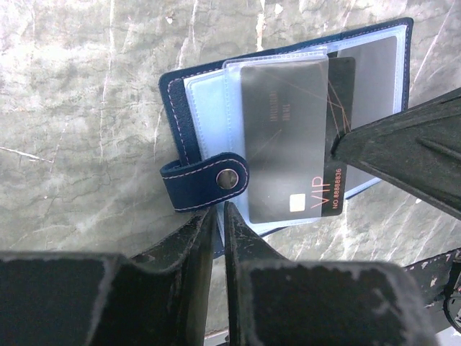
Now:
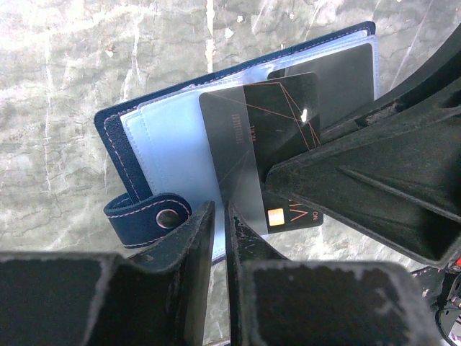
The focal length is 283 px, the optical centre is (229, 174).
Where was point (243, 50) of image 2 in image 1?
[290, 26]
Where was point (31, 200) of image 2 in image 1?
[83, 165]
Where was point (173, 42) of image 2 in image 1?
[228, 14]
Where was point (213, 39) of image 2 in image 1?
[264, 13]
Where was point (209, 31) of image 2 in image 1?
[261, 5]
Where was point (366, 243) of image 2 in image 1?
[385, 228]
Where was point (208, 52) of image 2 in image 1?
[259, 26]
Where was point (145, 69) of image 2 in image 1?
[201, 39]
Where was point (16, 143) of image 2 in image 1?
[75, 105]
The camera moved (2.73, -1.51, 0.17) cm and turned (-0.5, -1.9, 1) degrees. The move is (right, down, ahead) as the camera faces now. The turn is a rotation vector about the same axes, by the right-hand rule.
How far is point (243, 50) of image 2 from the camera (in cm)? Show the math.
Match in image 1: (290, 26)
Lens distortion: small
Without the rotation = (290, 26) rotated by (0.5, 1.9, -1) degrees = (298, 21)
Shift in x = 298 − 243 = 55 px
Pixels from centre = 298 − 229 = 69 px
Depth = (focal length × move right − pixels from centre × move ahead) ÷ shift = (283 × 2.73 − 69 × 0.17) ÷ 55 = (772.59 − 11.73) ÷ 55 = 760.86 ÷ 55 = 13.8 cm
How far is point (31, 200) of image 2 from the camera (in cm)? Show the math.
Match in image 1: (83, 165)
Lens distortion: small
Without the rotation = (83, 165) rotated by (0.5, 1.9, -1) degrees = (94, 165)
Shift in x = 94 − 31 = 63 px
Pixels from centre = 94 − 229 = -135 px
Depth = (focal length × move right − pixels from centre × move ahead) ÷ shift = (283 × 2.73 − (-135) × 0.17) ÷ 63 = (772.59 − (-22.95)) ÷ 63 = 795.54 ÷ 63 = 12.6 cm
